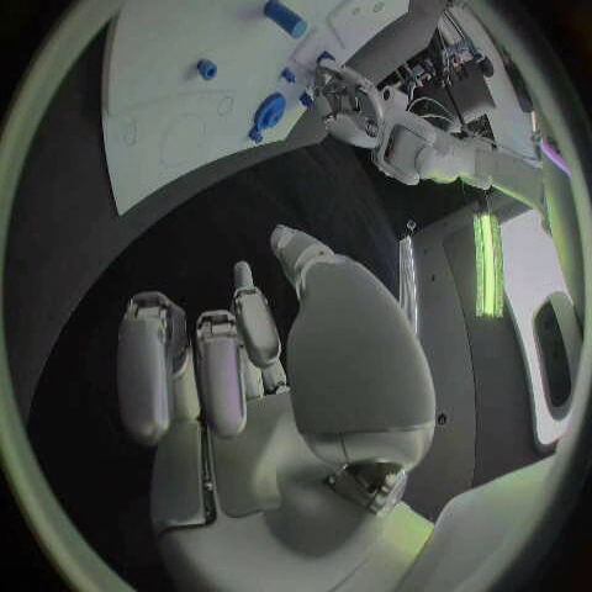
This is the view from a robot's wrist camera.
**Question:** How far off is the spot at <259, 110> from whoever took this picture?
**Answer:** 0.198 m

